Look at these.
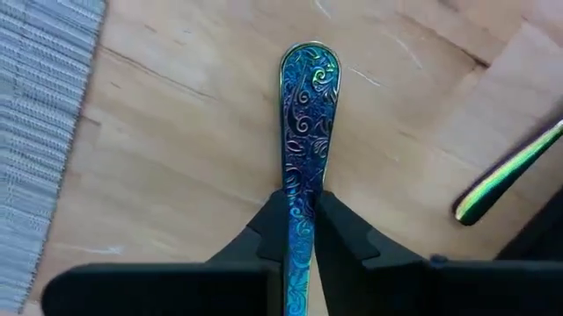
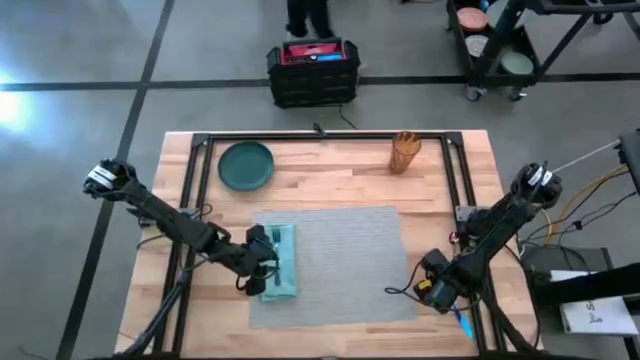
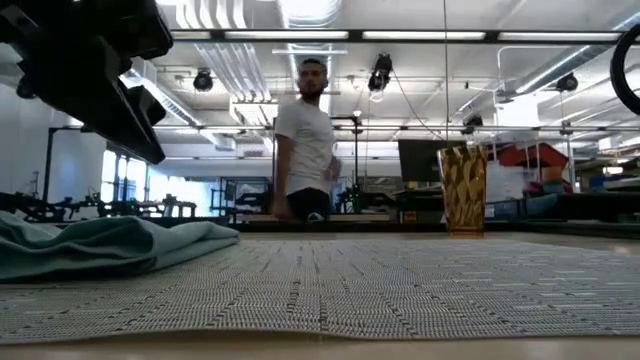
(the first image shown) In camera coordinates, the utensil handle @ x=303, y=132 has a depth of 3.9 inches.
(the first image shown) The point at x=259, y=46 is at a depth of 3.5 inches.
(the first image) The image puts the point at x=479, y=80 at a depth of 3.8 inches.
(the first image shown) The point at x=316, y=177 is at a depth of 4.1 inches.
